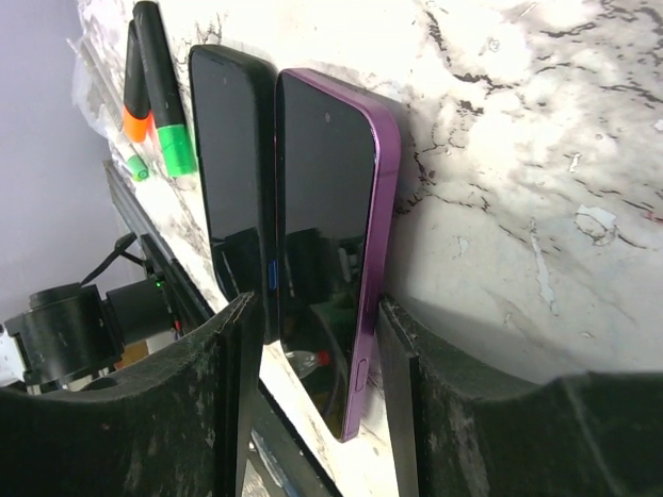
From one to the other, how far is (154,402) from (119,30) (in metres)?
0.380

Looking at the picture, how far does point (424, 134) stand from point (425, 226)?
0.027 metres

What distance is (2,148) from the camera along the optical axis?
54.0 centimetres

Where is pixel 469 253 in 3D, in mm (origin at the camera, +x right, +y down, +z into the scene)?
(38, 1, 113)

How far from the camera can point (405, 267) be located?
0.137m

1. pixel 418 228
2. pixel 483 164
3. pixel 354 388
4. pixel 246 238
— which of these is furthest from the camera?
pixel 246 238

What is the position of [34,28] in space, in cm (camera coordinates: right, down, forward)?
(-35.6, -26.4, 49.9)

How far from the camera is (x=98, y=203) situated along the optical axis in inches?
25.50

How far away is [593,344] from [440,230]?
47 millimetres

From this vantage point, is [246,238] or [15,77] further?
[15,77]

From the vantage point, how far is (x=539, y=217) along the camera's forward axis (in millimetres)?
94

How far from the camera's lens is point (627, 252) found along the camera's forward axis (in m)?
0.081

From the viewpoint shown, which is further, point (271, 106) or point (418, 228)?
point (271, 106)

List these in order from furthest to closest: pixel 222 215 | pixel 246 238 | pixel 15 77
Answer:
pixel 15 77
pixel 222 215
pixel 246 238

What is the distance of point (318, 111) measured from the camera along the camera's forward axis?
13.0 cm

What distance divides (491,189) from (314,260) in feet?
0.249

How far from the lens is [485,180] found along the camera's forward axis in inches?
4.04

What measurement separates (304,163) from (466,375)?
0.096 meters

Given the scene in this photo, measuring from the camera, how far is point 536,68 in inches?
3.35

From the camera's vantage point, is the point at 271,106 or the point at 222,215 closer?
the point at 271,106

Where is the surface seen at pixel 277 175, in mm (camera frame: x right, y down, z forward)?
(-22, -30, 171)

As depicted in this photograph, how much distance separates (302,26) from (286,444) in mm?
266

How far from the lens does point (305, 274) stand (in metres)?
0.171
